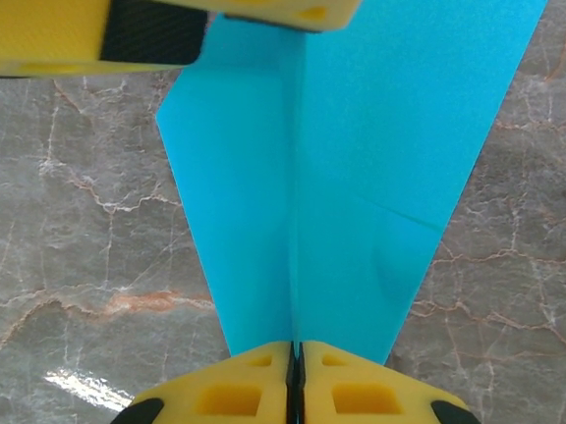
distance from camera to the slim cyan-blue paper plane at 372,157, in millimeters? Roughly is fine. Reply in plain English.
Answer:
About 115 mm.
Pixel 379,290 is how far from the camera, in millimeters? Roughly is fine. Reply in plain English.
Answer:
Maybe 110 mm.
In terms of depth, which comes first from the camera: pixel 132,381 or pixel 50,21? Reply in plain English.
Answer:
Pixel 50,21, I think.
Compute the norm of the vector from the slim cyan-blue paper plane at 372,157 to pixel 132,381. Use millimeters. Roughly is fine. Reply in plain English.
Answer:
My estimate is 97 mm.
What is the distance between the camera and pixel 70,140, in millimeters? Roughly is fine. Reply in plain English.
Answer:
Its depth is about 125 mm.
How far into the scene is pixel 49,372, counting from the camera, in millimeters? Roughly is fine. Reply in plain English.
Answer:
Close to 115 mm.
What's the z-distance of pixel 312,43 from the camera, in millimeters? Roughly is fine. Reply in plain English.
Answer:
Around 122 mm.
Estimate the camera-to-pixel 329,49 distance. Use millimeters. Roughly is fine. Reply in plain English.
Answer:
Roughly 121 mm from the viewpoint.
